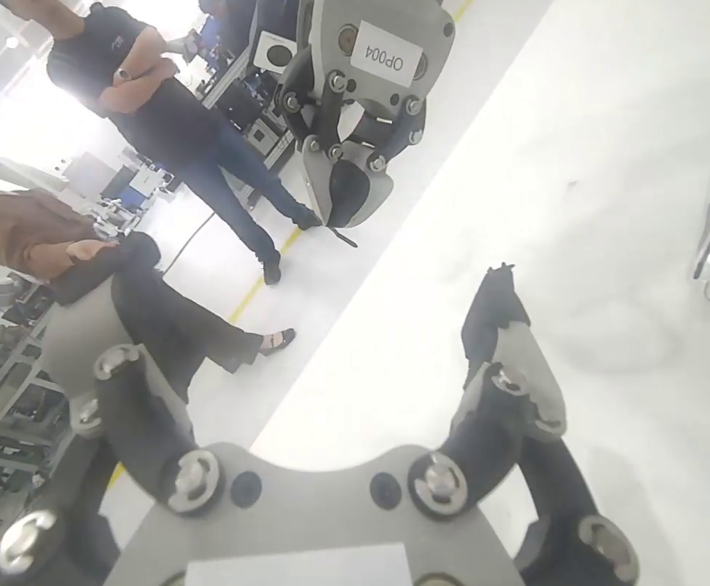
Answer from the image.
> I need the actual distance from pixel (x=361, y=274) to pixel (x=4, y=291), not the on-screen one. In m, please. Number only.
3.35
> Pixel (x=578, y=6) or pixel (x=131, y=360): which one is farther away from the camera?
pixel (x=578, y=6)
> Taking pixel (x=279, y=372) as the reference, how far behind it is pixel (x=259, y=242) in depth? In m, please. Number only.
0.32
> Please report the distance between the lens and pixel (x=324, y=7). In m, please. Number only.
0.13
